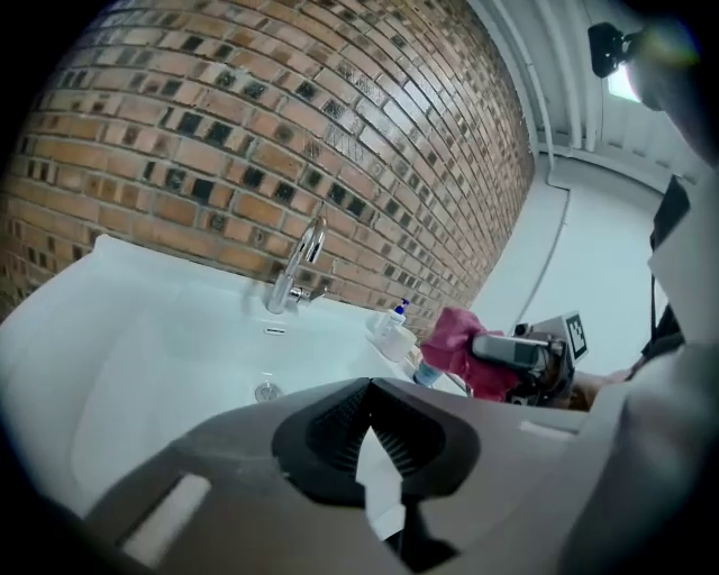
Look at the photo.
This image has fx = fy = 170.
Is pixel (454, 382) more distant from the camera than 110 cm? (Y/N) N.
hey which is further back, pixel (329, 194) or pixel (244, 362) Farther: pixel (329, 194)
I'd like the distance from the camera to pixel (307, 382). Looks like 37.6 cm.
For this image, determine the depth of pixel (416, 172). The camera is 47.5 cm from pixel (416, 172).
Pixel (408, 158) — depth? It's 43.9 cm away.
